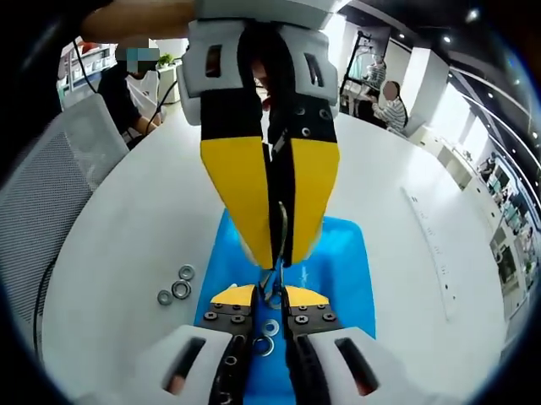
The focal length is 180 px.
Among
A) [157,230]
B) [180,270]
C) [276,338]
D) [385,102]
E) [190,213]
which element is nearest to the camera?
[276,338]

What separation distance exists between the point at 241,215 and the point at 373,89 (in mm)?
2025

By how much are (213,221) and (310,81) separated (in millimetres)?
169

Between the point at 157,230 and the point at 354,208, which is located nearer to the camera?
the point at 157,230

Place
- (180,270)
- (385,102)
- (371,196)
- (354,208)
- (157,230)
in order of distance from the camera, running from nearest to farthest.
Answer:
(180,270), (157,230), (354,208), (371,196), (385,102)

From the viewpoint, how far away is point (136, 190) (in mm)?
201

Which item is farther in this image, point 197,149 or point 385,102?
point 385,102

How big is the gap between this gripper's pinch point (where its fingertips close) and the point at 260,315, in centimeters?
3.5

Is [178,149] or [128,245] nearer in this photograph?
[128,245]

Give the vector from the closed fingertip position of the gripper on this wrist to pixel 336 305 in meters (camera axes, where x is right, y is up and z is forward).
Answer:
(0.057, -0.031, 0.014)

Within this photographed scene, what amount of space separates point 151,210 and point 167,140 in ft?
0.60

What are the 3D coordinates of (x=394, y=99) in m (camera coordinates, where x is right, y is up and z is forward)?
(1.385, 1.213, 1.386)

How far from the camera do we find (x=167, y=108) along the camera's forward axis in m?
2.31

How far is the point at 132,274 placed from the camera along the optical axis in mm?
129

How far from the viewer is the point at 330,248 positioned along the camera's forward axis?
17.2 cm

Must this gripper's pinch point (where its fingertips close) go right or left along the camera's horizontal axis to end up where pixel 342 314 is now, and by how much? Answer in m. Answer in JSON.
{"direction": "right", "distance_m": 0.058}

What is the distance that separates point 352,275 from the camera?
0.14 m

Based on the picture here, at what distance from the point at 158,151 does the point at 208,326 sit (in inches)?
12.30

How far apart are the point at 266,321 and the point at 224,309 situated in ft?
0.24

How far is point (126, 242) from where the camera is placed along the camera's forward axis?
15.0cm

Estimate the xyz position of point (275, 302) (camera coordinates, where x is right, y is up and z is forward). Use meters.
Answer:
(0.003, -0.081, 0.135)

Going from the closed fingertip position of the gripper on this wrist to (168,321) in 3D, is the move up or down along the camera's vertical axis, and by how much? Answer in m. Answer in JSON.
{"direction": "down", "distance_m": 0.039}

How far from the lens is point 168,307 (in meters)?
0.12

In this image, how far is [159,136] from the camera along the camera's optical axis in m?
0.30

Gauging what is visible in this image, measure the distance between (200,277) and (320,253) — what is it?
0.12m

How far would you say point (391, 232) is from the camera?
22.4 centimetres

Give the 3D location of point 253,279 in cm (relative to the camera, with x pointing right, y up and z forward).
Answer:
(-1.7, -6.8, 15.5)
